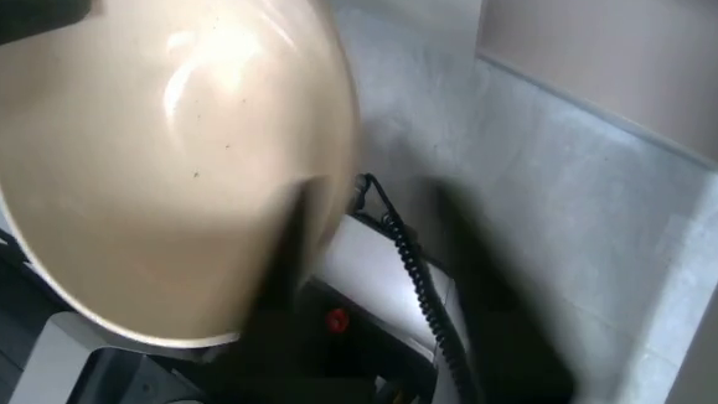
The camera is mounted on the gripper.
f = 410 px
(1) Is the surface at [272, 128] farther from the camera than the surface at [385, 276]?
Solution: No
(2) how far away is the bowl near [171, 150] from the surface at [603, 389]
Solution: My estimate is 28.7 inches.
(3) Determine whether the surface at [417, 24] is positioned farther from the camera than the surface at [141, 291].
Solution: Yes
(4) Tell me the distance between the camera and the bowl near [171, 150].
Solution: Maybe 6.5 inches.
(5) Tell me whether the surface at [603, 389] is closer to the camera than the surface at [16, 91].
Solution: No
